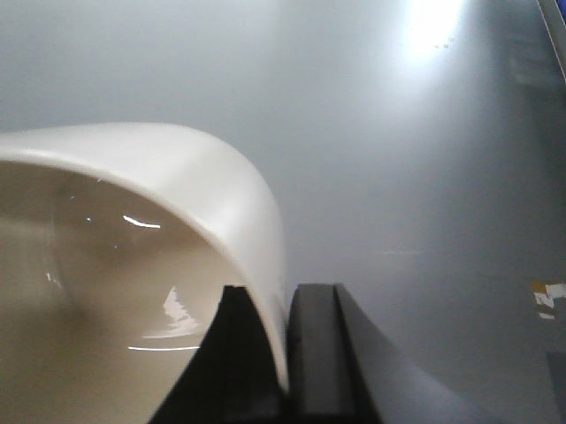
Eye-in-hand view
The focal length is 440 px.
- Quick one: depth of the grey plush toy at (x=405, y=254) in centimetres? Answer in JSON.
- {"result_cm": null}
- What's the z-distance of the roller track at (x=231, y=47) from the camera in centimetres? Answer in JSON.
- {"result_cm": null}
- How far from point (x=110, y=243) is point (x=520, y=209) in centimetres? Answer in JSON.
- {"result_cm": 147}
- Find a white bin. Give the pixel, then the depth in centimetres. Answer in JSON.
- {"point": [169, 169], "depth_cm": 10}
